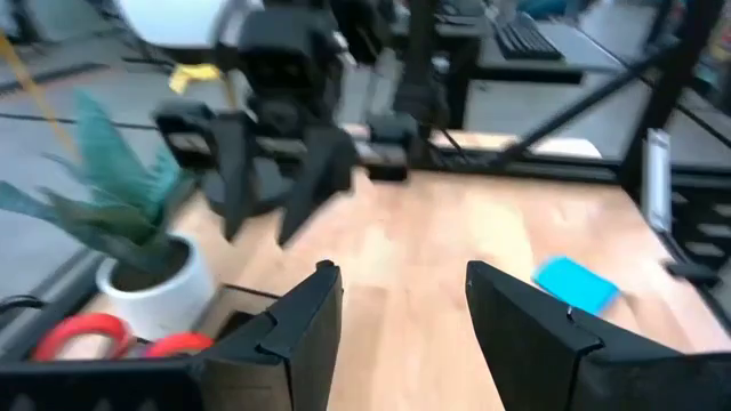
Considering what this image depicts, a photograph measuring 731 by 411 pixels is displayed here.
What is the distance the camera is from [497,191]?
62.5cm

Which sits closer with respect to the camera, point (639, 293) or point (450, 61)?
point (639, 293)

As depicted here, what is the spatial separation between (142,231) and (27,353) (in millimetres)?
189

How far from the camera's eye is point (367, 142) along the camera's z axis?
0.27 metres

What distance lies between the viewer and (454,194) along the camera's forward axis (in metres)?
0.62

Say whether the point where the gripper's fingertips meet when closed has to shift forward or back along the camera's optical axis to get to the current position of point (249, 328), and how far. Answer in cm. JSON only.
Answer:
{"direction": "back", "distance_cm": 4.2}

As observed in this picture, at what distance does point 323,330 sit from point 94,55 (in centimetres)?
576.7

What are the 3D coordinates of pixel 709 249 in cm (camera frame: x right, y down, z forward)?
(61.4, 7.2, 65.8)

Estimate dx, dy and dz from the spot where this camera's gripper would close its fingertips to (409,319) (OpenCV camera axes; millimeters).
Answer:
(36, 106, 310)

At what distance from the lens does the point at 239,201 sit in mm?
230

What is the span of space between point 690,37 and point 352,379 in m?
0.61

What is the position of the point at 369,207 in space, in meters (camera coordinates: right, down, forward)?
(0.002, -0.003, 0.591)

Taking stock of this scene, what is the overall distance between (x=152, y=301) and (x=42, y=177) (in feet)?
9.00

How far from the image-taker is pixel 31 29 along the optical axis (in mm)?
4334

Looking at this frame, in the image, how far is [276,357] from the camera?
0.06 meters

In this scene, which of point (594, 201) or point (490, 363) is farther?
point (594, 201)

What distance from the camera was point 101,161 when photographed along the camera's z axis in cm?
36.6

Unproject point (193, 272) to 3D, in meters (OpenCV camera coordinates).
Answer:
(-0.185, 0.067, 0.389)

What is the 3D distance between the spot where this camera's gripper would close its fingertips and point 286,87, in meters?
0.19

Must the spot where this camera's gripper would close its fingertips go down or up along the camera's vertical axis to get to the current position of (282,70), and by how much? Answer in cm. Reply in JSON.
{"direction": "up", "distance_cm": 10.9}

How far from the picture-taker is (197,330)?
15.79 inches

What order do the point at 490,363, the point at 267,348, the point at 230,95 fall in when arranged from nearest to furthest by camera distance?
1. the point at 267,348
2. the point at 490,363
3. the point at 230,95

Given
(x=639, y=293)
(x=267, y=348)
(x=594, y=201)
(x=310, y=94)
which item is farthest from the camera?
(x=594, y=201)

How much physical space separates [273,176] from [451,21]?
2.372ft

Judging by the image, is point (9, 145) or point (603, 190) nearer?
point (603, 190)

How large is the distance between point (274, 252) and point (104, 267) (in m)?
0.19

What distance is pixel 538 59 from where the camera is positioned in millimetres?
1019
